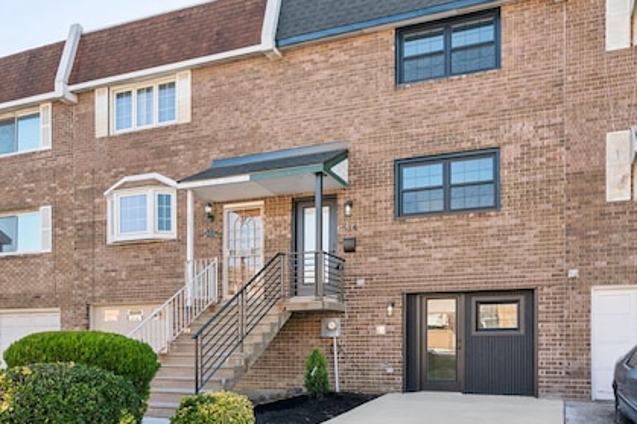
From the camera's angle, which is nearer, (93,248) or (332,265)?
(332,265)

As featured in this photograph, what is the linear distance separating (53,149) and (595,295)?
40.9 feet

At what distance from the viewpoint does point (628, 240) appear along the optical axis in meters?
9.87

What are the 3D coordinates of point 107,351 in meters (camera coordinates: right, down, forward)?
(-2.40, 1.59, 7.20)

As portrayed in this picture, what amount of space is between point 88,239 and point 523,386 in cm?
1000

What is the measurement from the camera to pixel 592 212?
1013cm

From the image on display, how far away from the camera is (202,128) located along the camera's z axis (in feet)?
44.5

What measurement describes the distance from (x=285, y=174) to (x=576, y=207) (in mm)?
4994

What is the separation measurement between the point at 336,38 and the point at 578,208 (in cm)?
560

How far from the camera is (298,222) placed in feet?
41.4

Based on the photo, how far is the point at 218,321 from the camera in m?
10.3

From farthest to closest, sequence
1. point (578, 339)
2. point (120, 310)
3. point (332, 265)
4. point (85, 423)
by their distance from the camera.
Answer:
point (120, 310)
point (332, 265)
point (578, 339)
point (85, 423)

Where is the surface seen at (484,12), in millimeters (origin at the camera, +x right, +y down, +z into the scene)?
(3027, -3635, 11294)

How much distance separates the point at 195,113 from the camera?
540 inches

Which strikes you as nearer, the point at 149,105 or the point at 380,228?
the point at 380,228

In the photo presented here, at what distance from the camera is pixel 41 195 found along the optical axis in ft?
50.7

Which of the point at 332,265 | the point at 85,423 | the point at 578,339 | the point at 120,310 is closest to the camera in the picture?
the point at 85,423

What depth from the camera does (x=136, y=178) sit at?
45.4 ft

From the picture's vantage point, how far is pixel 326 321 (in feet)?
39.1

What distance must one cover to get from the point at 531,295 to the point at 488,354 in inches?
50.4

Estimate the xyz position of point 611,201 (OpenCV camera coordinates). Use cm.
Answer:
(477, -17, 1000)

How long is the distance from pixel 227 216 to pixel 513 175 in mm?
5885

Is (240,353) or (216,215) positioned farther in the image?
(216,215)
